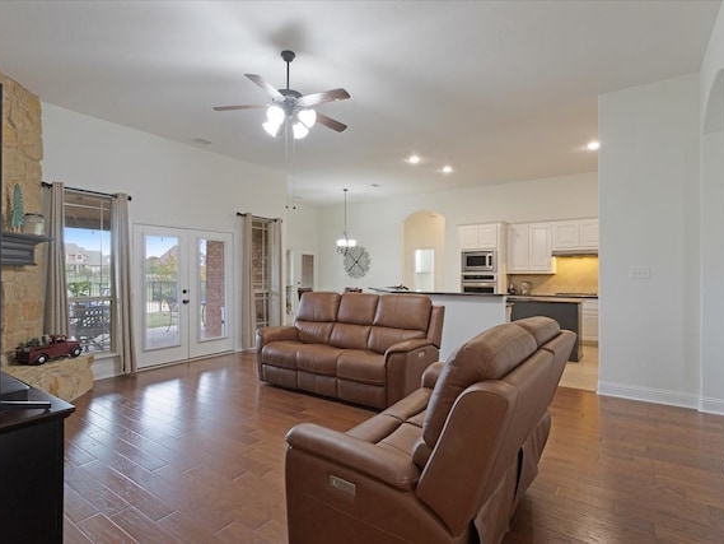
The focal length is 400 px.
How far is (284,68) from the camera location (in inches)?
144

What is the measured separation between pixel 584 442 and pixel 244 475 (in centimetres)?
247

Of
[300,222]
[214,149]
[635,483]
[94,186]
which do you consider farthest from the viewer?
[300,222]

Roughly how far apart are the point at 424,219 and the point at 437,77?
6747 mm

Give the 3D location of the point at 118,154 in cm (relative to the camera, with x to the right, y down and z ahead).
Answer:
(-308, -148, 500)

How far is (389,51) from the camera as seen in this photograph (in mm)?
3370

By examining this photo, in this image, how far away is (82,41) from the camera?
10.4 feet

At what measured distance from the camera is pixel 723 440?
3076 millimetres

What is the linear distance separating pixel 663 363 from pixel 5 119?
6772 mm

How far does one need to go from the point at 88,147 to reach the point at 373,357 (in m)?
4.18

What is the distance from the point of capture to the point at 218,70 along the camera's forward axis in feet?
12.0

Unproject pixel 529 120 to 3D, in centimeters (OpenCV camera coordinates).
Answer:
(203, -184, 490)

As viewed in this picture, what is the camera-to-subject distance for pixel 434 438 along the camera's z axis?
1.42 m

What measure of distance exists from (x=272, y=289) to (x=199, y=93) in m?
3.60

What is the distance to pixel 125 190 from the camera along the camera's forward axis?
16.6 feet

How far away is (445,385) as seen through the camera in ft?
4.61

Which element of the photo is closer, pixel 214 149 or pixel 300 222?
pixel 214 149

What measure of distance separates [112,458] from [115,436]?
417mm

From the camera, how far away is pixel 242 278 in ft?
21.2

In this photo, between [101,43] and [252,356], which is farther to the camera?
[252,356]

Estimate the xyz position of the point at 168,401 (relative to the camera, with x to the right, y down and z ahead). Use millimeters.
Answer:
(-1916, 1282, 3913)

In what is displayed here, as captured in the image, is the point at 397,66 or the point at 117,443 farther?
the point at 397,66

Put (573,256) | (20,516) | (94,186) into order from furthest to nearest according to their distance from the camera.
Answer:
(573,256), (94,186), (20,516)
